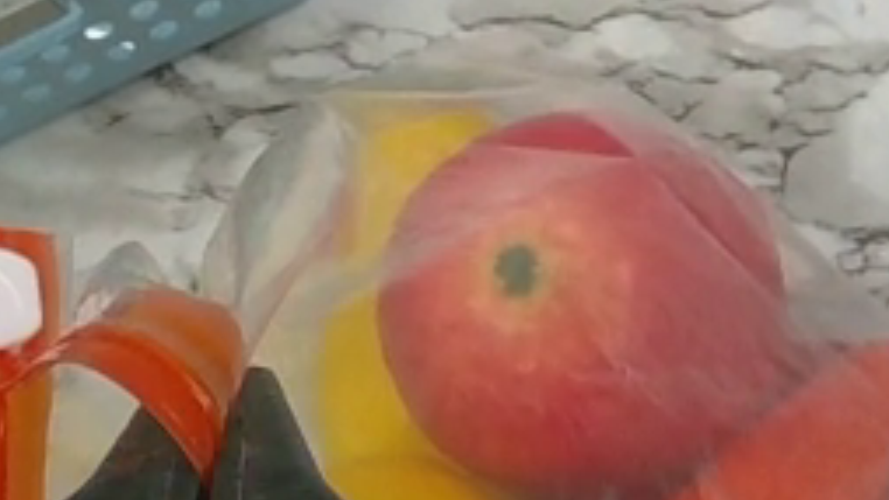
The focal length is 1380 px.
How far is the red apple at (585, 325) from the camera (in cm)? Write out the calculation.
Real span ≈ 7.3 cm
Edges: (540, 117), (620, 486)
Span in pixels = sqrt((620 - 540)^2 + (486 - 117)^2) = 378 px
Depth = focal length * real span / span in pixels = 1380 * 7.3 / 378 = 26.7 cm
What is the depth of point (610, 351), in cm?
24.8
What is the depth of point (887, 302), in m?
0.343
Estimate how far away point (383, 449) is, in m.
0.266
